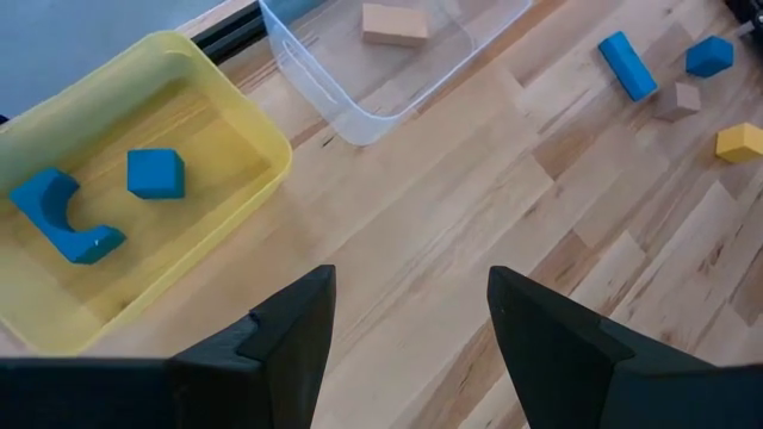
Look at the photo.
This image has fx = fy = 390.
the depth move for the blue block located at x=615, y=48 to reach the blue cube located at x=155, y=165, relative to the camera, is closer
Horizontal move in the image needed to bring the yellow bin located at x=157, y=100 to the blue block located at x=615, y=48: right.
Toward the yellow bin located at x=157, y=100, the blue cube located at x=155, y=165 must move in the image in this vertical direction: up.
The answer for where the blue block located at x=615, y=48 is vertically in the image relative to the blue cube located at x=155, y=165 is up.
